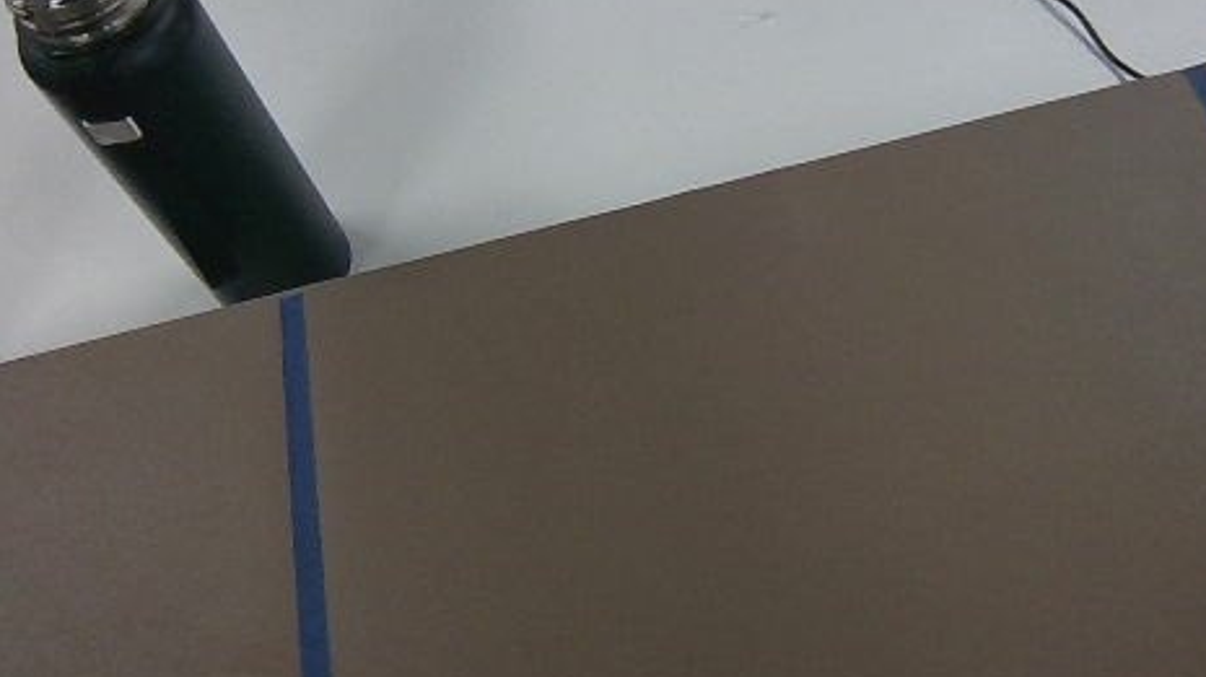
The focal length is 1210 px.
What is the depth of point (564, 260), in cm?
49.9
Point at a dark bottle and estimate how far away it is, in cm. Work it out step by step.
Location: (159, 112)
Edges: (95, 152), (223, 44)
Apparent size = √((223 - 95)² + (152 - 44)²) = 167 px
Actual size ≈ 7.0 cm
Distance = focal length × actual size / apparent size = 1210 × 7.0 / 167 = 50.7 cm
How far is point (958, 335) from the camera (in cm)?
47.0
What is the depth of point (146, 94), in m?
0.490
